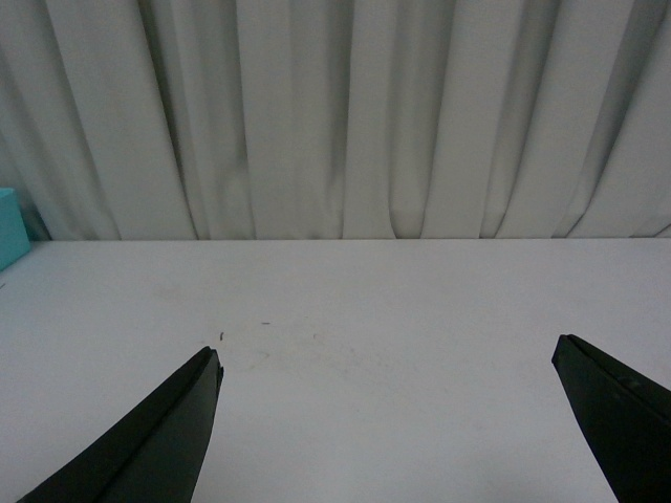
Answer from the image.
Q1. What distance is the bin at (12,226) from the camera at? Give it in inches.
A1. Estimated at 24.2 inches.

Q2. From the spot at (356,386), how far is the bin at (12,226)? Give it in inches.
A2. Estimated: 22.4 inches.

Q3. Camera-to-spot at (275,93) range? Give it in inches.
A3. The camera is 20.3 inches from the spot at (275,93).

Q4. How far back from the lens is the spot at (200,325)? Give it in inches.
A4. I'd estimate 19.9 inches.

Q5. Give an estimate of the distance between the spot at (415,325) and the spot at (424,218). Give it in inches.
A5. ~7.9 inches

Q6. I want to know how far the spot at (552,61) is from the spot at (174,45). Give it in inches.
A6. Estimated: 18.0 inches.

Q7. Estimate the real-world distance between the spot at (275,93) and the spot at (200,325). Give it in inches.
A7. 11.8 inches or so.

